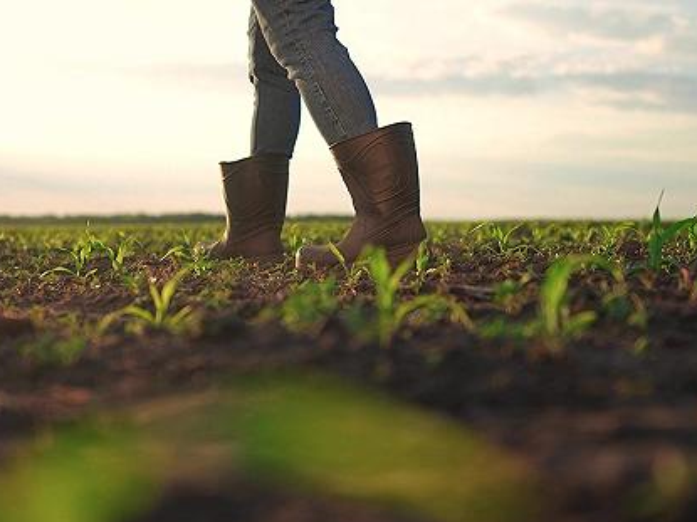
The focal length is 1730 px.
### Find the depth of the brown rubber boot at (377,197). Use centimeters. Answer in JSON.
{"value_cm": 373.5}

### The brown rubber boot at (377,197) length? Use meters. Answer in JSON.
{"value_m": 0.320}

